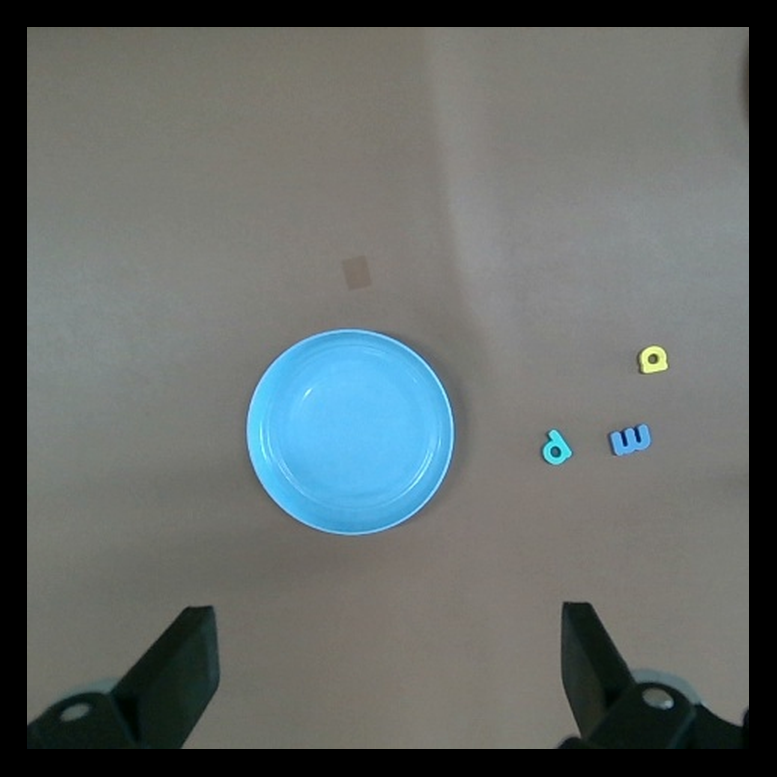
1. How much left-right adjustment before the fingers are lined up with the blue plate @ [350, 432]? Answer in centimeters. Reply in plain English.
6.7 centimeters to the left to line up with the blue plate @ [350, 432].
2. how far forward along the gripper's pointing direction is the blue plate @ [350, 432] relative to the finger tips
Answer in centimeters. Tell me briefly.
About 41.1 centimeters along the axis.
